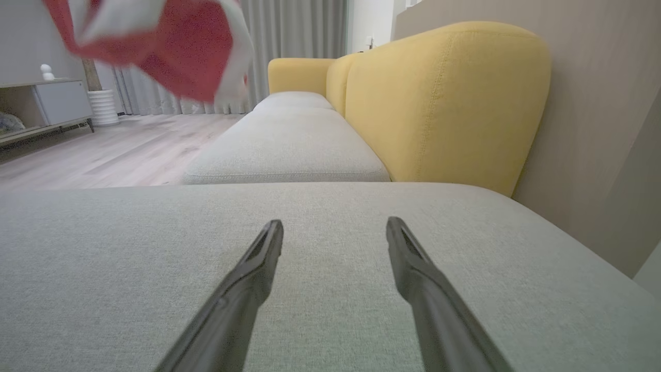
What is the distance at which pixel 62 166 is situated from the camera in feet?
5.34

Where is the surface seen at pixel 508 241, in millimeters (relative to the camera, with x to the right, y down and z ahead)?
(229, 44, 325)

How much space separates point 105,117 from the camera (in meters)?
2.69

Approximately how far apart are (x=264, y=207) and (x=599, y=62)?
0.70 meters

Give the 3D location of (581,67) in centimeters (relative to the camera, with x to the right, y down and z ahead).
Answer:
(53.1, -29.6, 51.2)

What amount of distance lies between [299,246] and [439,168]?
46.1cm

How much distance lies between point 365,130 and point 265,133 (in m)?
0.40

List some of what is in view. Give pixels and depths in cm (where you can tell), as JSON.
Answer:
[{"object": "seat", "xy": [310, 248], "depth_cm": 28.9}, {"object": "garment", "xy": [175, 51]}, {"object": "yellow backrest", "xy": [444, 104], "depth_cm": 55.5}]

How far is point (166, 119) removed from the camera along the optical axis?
3119 millimetres

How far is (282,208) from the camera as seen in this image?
0.37m

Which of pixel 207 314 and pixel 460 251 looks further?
pixel 460 251

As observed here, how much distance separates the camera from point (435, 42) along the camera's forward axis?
22.08 inches

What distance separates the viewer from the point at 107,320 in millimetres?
206

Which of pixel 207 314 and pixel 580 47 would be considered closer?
pixel 207 314

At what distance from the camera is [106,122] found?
2708mm

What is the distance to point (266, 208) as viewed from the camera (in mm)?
367

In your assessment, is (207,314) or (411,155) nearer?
(207,314)

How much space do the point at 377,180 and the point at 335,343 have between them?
1.761 ft
